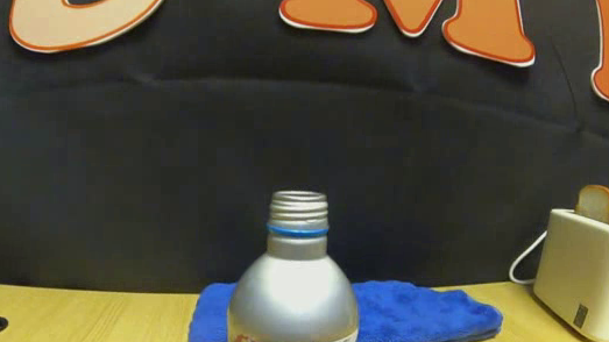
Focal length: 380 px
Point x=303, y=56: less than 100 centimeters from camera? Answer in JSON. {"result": true}
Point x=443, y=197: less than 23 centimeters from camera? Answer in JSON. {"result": false}
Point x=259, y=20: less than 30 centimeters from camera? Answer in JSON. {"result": false}
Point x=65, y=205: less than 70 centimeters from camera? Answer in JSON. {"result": true}
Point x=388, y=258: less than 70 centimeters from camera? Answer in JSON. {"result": true}
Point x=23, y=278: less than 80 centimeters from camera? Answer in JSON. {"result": true}
